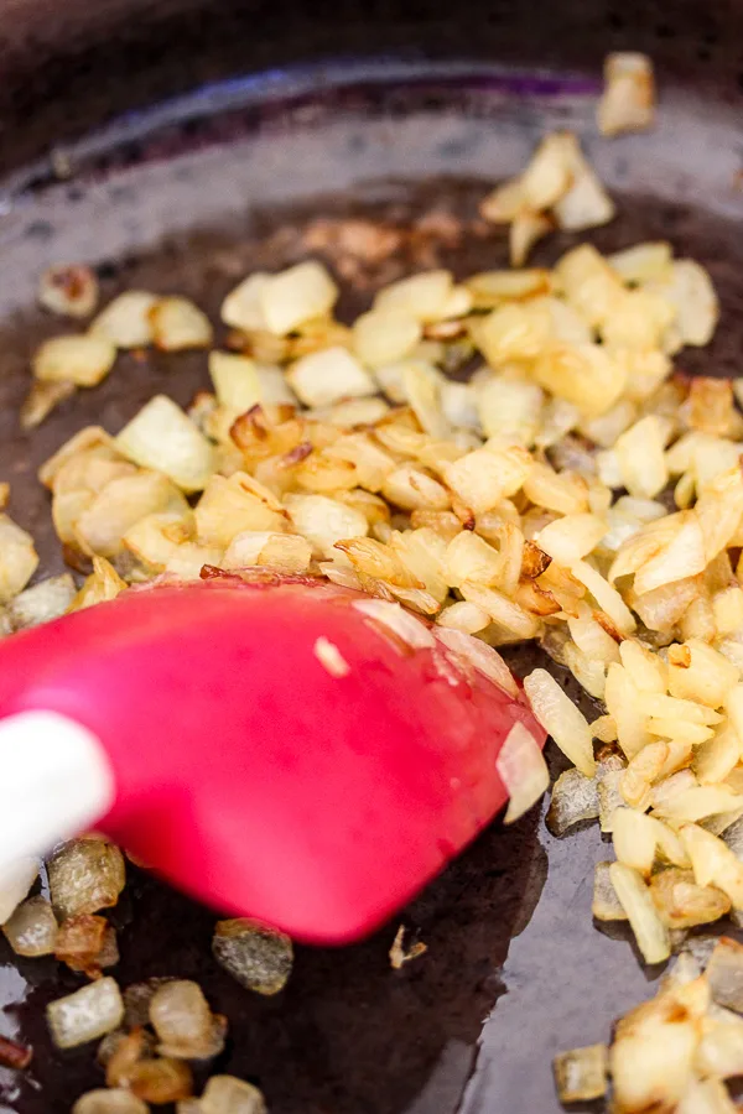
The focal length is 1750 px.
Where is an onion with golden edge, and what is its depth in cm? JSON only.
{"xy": [640, 912], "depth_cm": 20.0}
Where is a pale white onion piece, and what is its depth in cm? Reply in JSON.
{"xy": [521, 771], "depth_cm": 20.4}
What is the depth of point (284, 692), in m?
0.197
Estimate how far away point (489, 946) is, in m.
0.204
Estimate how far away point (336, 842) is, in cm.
19.7
